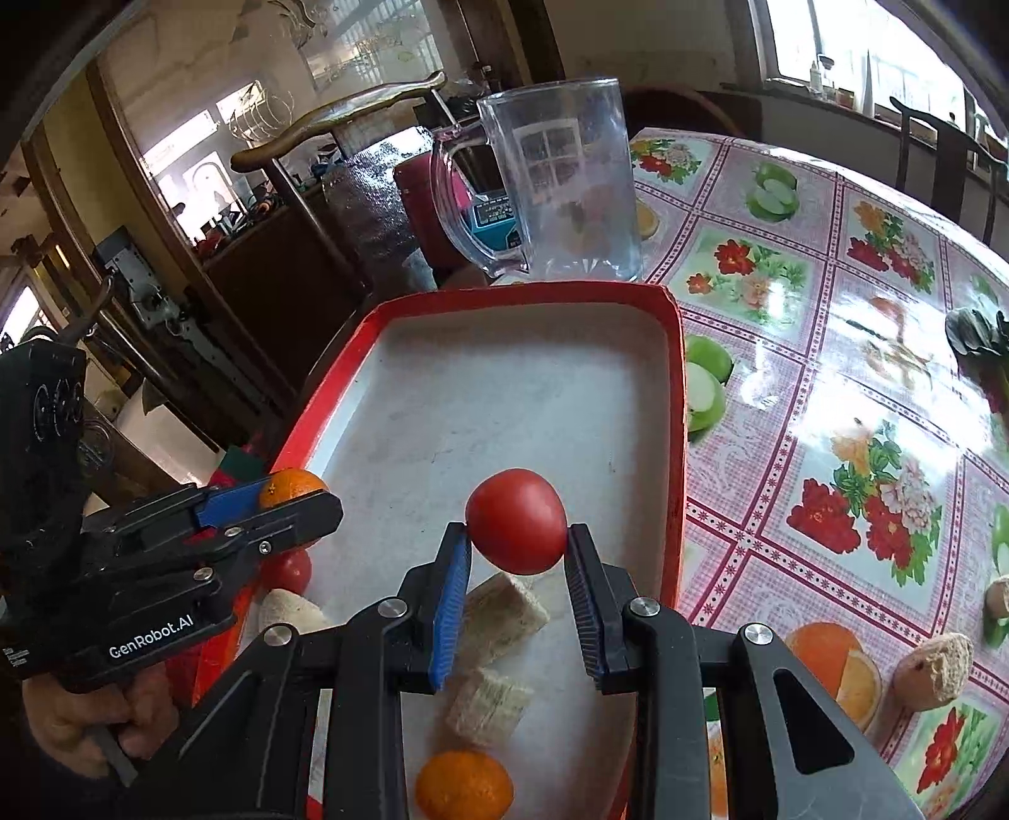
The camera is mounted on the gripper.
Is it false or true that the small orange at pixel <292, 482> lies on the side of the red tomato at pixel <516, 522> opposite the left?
False

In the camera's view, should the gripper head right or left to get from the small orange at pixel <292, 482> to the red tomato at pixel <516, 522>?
Right

